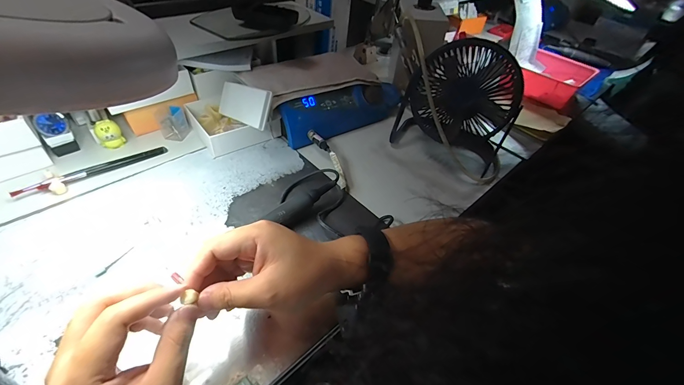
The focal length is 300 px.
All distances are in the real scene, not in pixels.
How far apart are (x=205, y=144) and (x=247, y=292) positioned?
36.6 centimetres

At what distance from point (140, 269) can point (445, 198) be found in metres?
0.432

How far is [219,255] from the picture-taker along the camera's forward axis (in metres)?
0.246

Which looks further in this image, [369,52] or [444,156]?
[369,52]

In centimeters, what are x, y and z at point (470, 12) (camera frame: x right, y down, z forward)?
(46.0, -64.1, 108.8)

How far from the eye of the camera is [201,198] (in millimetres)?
440

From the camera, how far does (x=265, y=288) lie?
0.243 m

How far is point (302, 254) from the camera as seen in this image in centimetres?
25.9

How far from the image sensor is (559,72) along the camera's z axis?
0.864 metres

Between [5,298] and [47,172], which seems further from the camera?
[47,172]

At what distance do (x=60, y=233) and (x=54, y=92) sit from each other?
33.5 centimetres

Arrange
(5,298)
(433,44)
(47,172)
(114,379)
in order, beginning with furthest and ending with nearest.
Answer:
(433,44), (47,172), (5,298), (114,379)

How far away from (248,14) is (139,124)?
27.2 cm

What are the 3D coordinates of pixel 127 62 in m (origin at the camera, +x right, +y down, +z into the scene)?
(-0.140, -0.085, 0.199)

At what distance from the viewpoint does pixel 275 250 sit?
25.1 cm

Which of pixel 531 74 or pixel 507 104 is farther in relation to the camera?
pixel 531 74

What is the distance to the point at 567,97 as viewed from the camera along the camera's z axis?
2.383 feet

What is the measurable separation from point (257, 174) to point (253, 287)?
270mm

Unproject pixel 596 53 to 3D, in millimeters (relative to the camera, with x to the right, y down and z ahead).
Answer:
(916, -501, 1097)

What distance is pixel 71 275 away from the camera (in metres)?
0.344

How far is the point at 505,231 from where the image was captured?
2.152 ft

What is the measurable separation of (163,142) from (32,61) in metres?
0.416

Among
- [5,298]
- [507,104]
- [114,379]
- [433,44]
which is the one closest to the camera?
[114,379]
